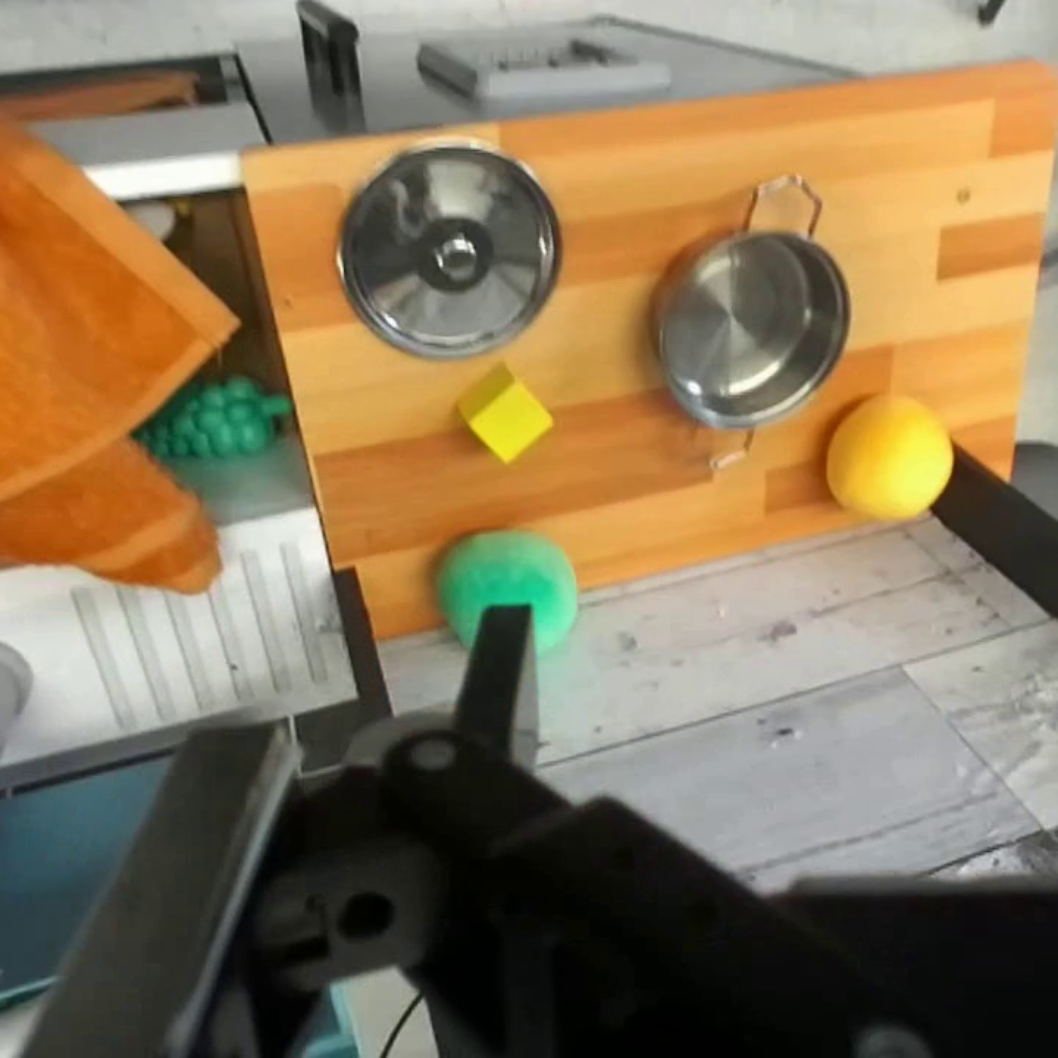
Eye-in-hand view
* **width (the yellow ball) (m):** 0.065
* **Distance (the yellow ball at (889, 445), the green sponge at (504, 567)) (m):** 0.215
